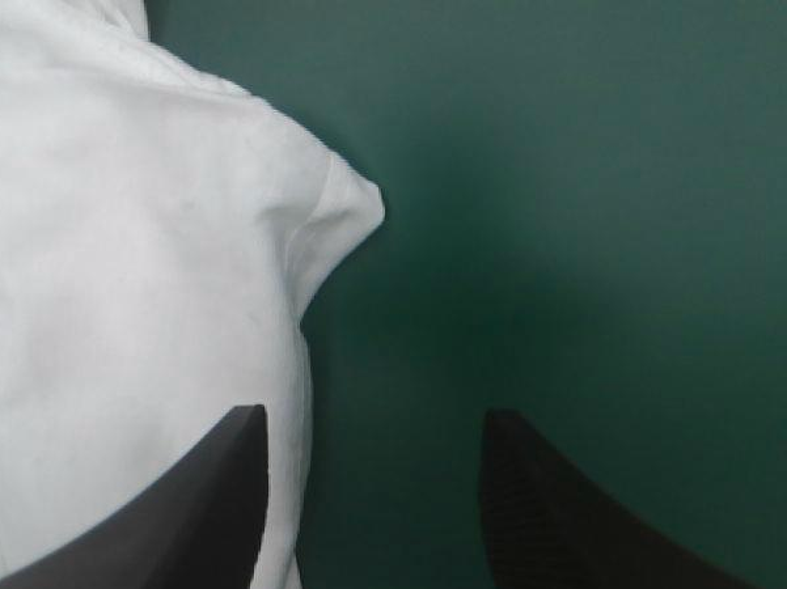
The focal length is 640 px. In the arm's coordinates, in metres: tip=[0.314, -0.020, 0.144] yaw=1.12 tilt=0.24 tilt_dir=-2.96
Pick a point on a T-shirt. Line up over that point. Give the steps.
T-shirt: at (119, 301)
Spot straight below the gripper: (404, 357)
Offset right in the picture ~ -0.076 m
Offset up in the picture ~ 0.018 m
Picture right, in the arm's axes = (cos(yaw), sin(yaw)) = (cos(1.12), sin(1.12)) = (0.436, 0.900)
Picture up, in the arm's axes = (-sin(yaw), cos(yaw)) = (-0.900, 0.436)
Move = offset right * picture right + offset up * picture up = -0.076 * (0.436, 0.900) + 0.018 * (-0.900, 0.436) = (-0.049, -0.061) m
New position = tip + move = (0.314, -0.020) + (-0.049, -0.061) = (0.265, -0.081) m
Length of the move = sqrt((-0.049)**2 + (-0.061)**2) = 0.078 m
Lined up already (within 0.02 m)? 0.078 >= 0.02, so no
